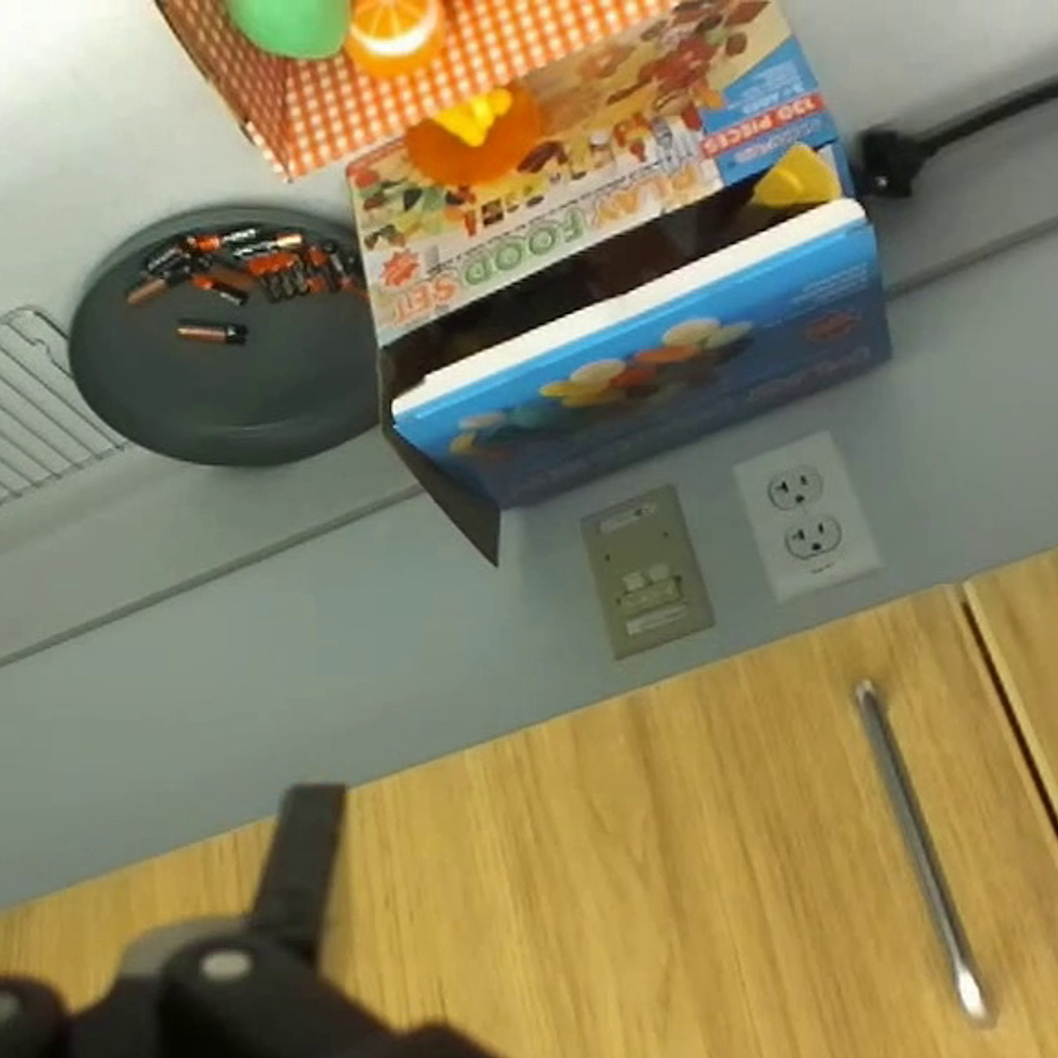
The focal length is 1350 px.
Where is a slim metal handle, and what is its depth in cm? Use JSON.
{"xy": [869, 700], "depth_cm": 43.7}
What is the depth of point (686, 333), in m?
0.773
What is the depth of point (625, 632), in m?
0.904
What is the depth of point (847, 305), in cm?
78.9
